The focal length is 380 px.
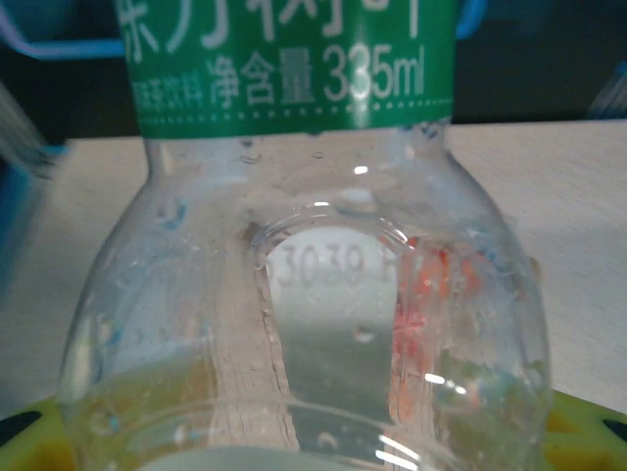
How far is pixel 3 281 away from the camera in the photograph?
46.9 cm

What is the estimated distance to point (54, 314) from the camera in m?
0.44

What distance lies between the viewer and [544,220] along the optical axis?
516 millimetres

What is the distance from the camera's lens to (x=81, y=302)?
448mm

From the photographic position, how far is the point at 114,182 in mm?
557

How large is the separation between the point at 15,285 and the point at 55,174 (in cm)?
18.8

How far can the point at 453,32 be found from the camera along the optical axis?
505mm

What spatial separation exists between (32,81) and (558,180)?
767 millimetres

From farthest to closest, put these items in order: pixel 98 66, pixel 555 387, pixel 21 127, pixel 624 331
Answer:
pixel 21 127 → pixel 98 66 → pixel 624 331 → pixel 555 387

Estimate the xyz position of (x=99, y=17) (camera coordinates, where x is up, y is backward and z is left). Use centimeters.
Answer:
(26.8, -46.4, 26.4)

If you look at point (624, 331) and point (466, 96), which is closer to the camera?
point (624, 331)

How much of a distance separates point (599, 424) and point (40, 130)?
0.74 meters

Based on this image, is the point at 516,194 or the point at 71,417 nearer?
the point at 71,417

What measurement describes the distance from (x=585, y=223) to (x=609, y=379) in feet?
0.69

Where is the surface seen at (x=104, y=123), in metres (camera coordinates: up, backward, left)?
(0.174, -0.590, 0.326)

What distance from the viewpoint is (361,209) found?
257 mm

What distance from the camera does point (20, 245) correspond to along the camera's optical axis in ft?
1.64
